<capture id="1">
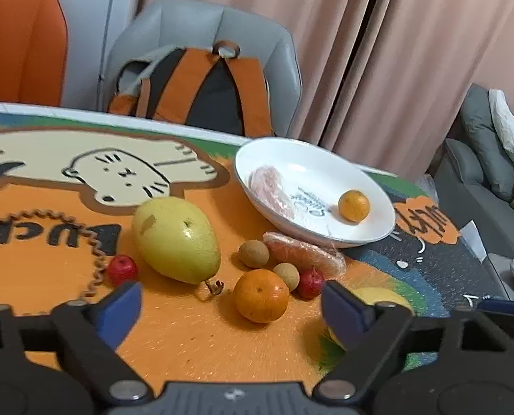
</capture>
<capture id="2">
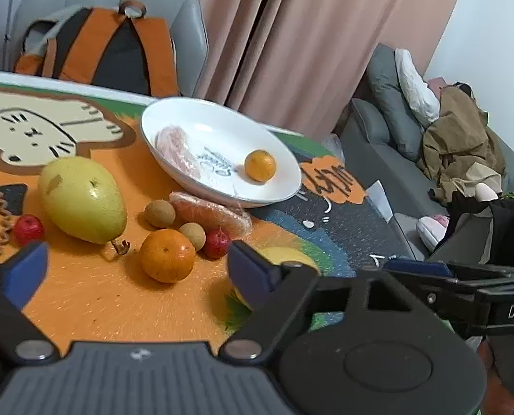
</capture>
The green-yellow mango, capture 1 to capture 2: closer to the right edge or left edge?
left edge
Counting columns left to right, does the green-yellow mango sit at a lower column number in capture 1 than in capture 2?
no
